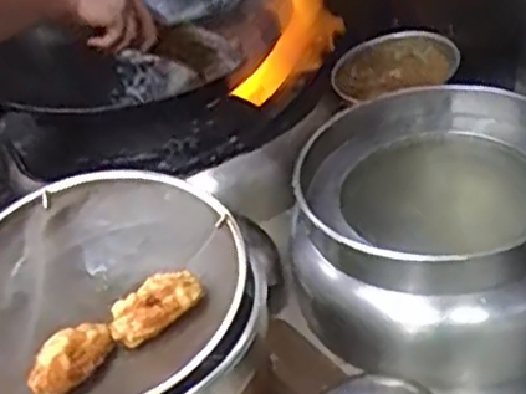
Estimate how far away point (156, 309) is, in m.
0.647
